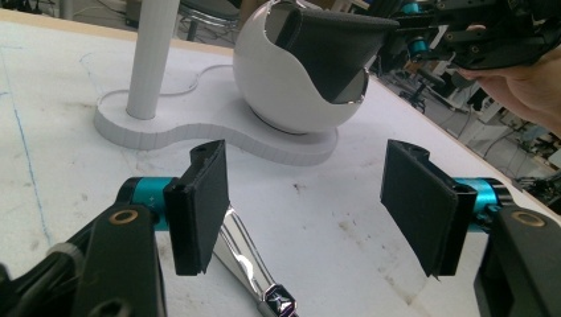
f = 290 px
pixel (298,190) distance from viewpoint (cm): 25
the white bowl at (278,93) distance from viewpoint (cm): 24
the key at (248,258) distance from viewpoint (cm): 16
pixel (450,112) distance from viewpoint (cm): 372
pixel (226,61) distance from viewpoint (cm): 39
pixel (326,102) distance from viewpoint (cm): 24
